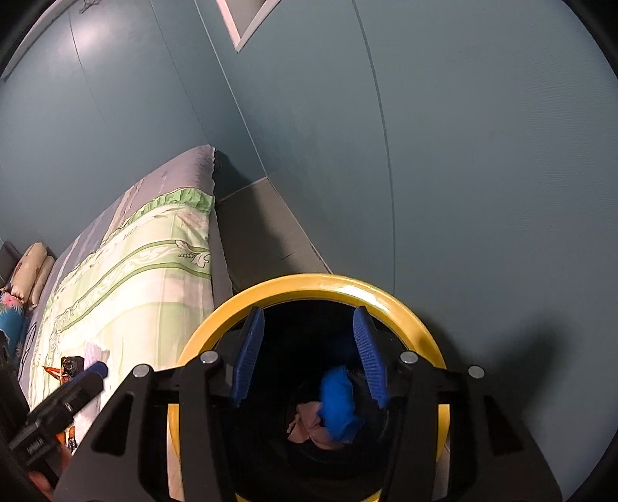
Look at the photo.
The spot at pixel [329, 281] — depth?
Approximately 24.7 cm.
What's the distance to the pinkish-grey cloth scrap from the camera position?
Approximately 32.0 cm.
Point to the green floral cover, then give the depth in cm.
[127, 278], 40.0 cm
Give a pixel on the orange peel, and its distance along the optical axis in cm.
Not visible.
